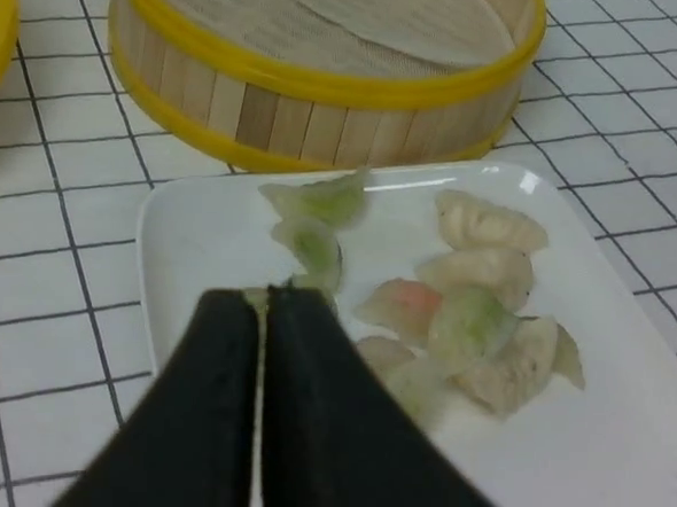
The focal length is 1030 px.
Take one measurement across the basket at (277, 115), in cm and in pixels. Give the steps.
True size ≈ 25.8 cm
Edge pixels: (109, 17), (544, 17)
Apparent size = 544 − 109 = 435 px
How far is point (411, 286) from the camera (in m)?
0.475
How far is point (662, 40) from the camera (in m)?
0.745
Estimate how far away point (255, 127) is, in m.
0.540
